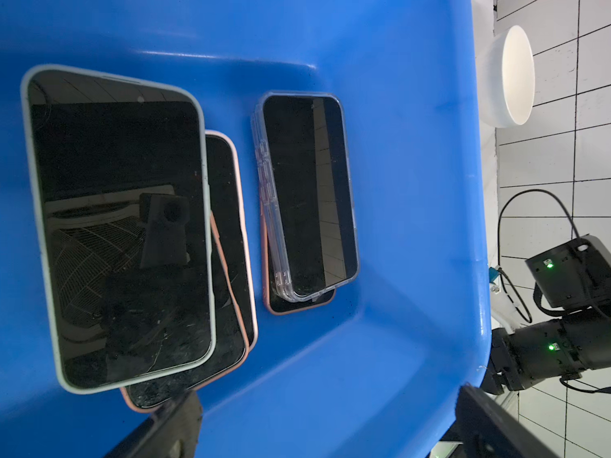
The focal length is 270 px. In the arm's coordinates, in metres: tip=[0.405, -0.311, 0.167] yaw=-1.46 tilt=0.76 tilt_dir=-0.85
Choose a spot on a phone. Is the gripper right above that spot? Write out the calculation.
Phone: pixel (115, 143)
Where the gripper would land: (215, 316)
Gap right in the image ~ -0.051 m
Gap up in the image ~ 0.097 m
Image right, in the arm's axes = (cos(yaw), sin(yaw)) = (cos(-1.46), sin(-1.46)) = (0.111, -0.994)
Image up, in the arm's axes = (-sin(yaw), cos(yaw)) = (0.994, 0.111)
Move = gap right * image right + gap up * image up = -0.051 * (0.111, -0.994) + 0.097 * (0.994, 0.111) = (0.091, 0.061) m
New position = tip + move = (0.405, -0.311) + (0.091, 0.061) = (0.496, -0.250) m
Length of the move = sqrt(0.091**2 + 0.061**2) = 0.110 m
Lined up (within 0.02 m)? 0.110 >= 0.02, so no
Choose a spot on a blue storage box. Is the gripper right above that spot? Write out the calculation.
Blue storage box: pixel (332, 410)
Where the gripper would land: (215, 316)
Gap right in the image ~ 0.080 m
Gap up in the image ~ -0.079 m
Image right, in the arm's axes = (cos(yaw), sin(yaw)) = (cos(-1.46), sin(-1.46)) = (0.111, -0.994)
Image up, in the arm's axes = (-sin(yaw), cos(yaw)) = (0.994, 0.111)
Move = gap right * image right + gap up * image up = 0.080 * (0.111, -0.994) + (-0.079) * (0.994, 0.111) = (-0.070, -0.088) m
New position = tip + move = (0.405, -0.311) + (-0.070, -0.088) = (0.335, -0.399) m
Length of the move = sqrt((-0.070)**2 + (-0.088)**2) = 0.112 m
Lined up (within 0.02 m)? 0.112 >= 0.02, so no
